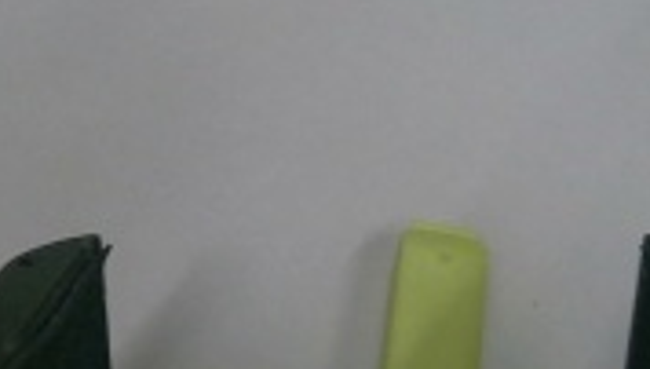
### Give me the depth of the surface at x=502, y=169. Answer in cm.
13.9 centimeters

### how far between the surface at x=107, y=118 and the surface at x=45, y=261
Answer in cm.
5.4 centimeters

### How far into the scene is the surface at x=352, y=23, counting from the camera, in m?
0.151 meters

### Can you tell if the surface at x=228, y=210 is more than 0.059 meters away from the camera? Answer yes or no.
yes

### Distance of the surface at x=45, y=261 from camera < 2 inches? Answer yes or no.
no

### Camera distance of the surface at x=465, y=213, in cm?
13.4 centimeters

